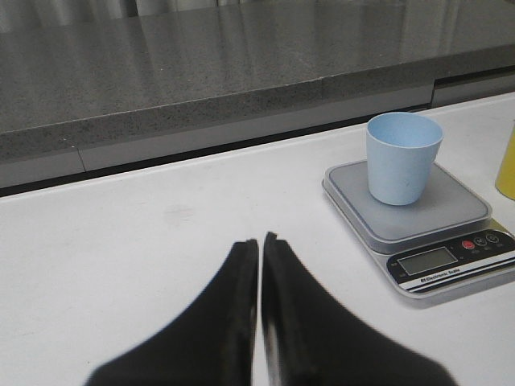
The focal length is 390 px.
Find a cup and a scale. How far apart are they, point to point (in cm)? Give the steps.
Cup: pixel (394, 185), depth ≈ 41.6 cm
Scale: pixel (437, 244), depth ≈ 40.8 cm
Offset in the image plane ≈ 7.3 cm
Depth offset = 41.6 − 40.8 = 0.8 cm
Total distance = √(offset in the image plane² + depth offset²) = √(7.3² + 0.8²) = 7.3 cm
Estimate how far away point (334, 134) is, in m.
0.652
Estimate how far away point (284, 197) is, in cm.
52.3
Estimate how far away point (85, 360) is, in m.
0.351
